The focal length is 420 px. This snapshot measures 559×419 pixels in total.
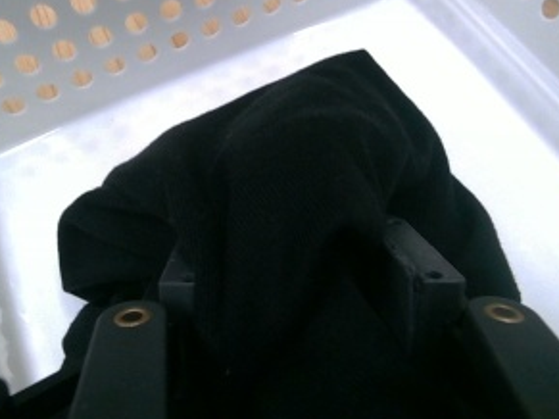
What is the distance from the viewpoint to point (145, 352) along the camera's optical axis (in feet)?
0.19

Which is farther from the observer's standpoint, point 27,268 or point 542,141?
point 542,141

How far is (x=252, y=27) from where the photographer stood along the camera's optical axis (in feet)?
0.64

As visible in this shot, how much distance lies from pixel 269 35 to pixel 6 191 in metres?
0.14

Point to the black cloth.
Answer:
[310, 198]

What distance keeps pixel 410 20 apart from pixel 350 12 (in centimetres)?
3.0

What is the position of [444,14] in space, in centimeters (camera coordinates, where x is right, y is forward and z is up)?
(8.2, 21.3, 9.7)

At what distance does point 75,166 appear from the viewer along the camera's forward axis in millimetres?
179

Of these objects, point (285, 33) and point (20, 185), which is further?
point (285, 33)

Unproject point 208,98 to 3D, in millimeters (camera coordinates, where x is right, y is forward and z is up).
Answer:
(-33, 193, 51)

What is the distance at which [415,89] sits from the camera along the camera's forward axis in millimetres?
196

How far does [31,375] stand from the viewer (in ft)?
0.47

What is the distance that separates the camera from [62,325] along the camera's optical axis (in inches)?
5.97

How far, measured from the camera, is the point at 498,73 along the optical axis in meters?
0.20

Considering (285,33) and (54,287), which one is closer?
(54,287)

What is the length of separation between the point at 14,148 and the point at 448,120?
0.642 ft

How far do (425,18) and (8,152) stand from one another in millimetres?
210

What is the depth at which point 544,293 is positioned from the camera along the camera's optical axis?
159 millimetres
